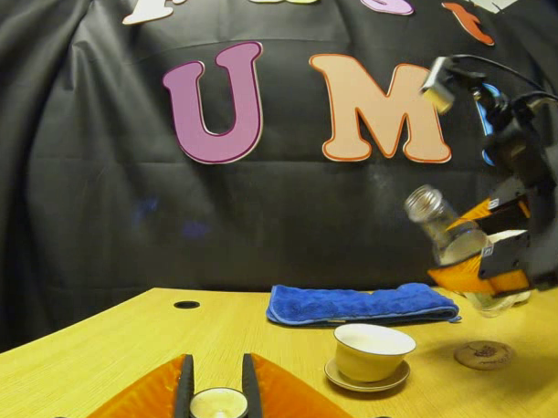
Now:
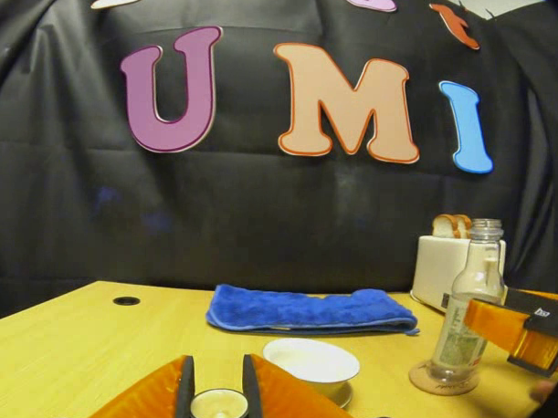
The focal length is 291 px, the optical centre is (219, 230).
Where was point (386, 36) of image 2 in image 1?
[408, 39]
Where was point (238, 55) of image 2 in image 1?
[276, 68]
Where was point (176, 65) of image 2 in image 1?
[220, 80]
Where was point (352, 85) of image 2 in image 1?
[384, 91]
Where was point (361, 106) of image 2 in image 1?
[394, 111]
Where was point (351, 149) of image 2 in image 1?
[389, 152]
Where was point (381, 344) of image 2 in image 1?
[428, 331]
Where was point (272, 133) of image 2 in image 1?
[316, 141]
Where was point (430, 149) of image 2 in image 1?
[460, 147]
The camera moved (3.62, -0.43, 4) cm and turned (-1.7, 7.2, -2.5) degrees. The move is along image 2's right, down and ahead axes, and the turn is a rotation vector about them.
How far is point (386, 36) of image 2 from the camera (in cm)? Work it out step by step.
Match in image 1: (408, 39)
Lens distortion: too large to triangulate
Depth by eye ≈ 53.3 cm
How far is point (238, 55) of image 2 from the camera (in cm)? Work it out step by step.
Match in image 1: (276, 68)
Lens distortion: too large to triangulate
Depth by eye ≈ 56.5 cm
